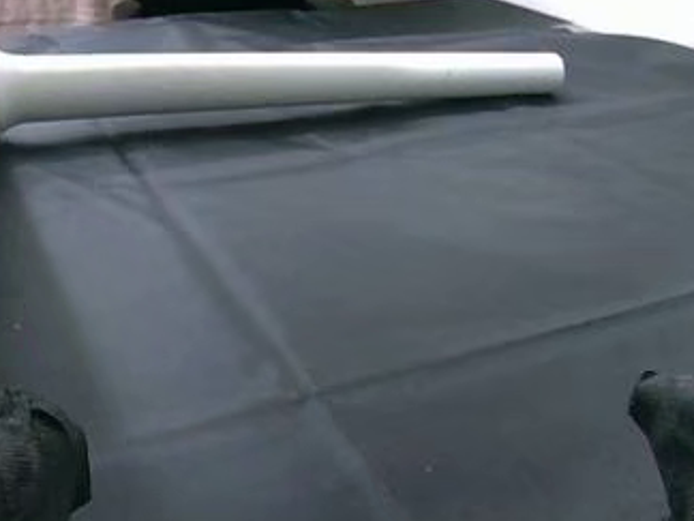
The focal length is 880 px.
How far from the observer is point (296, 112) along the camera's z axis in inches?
23.66

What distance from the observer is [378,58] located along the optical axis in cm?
59.7

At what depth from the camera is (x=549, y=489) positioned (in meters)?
0.274

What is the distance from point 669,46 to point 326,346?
56.5 centimetres

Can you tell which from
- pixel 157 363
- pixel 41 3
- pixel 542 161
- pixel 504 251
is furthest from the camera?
pixel 41 3

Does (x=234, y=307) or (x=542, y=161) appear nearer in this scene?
(x=234, y=307)

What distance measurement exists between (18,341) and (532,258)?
235mm

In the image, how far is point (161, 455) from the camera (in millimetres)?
284

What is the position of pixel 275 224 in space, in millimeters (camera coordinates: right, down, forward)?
(-37, -18, 448)

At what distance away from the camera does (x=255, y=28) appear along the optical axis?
85.2 cm

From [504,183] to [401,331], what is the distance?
177 mm

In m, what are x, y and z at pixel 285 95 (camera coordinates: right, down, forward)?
(-0.040, -0.105, 0.572)

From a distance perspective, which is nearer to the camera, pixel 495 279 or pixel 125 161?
pixel 495 279

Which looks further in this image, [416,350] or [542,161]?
[542,161]

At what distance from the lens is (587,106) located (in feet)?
2.102

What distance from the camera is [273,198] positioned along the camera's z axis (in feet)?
1.561

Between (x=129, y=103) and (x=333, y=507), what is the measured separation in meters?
0.345

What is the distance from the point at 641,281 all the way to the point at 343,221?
146mm

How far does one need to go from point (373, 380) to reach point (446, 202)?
17.5 cm

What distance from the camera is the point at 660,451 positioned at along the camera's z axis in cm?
10.1

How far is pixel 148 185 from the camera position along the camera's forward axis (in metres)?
0.487

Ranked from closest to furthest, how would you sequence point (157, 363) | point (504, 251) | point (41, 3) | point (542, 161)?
point (157, 363) < point (504, 251) < point (542, 161) < point (41, 3)

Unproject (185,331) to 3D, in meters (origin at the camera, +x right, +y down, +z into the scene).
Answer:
(-0.066, 0.029, 0.355)
